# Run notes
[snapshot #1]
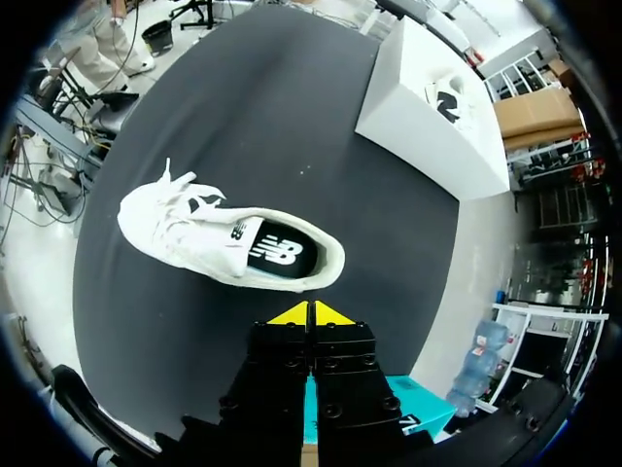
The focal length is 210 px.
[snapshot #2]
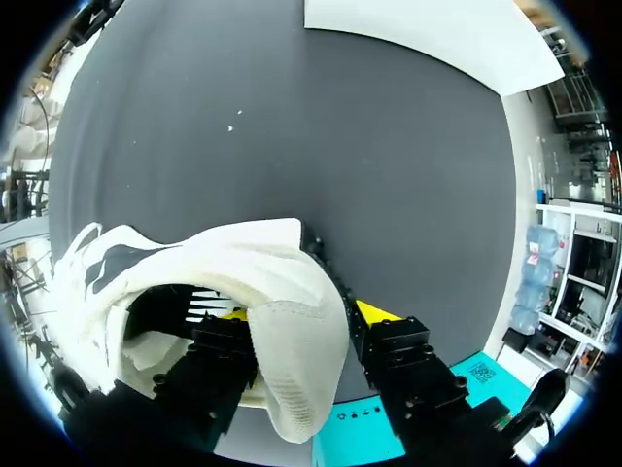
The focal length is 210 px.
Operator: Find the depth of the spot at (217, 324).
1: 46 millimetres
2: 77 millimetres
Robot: 2
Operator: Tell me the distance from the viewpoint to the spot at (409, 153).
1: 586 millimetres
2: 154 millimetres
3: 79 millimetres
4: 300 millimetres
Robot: 2
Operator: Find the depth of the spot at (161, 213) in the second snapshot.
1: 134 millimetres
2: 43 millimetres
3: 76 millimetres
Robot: 1
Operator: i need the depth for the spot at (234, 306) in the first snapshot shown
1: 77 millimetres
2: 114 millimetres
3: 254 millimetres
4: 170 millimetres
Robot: 3
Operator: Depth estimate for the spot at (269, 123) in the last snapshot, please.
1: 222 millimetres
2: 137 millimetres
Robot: 2
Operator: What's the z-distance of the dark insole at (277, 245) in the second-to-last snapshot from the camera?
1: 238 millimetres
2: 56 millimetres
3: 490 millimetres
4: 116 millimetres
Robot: 1
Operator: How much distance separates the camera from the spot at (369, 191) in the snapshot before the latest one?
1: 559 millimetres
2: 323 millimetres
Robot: 2
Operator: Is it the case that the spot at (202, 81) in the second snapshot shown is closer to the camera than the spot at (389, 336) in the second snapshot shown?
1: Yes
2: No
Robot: 2
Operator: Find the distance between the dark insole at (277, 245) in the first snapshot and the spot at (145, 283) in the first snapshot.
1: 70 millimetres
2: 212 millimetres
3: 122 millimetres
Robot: 2
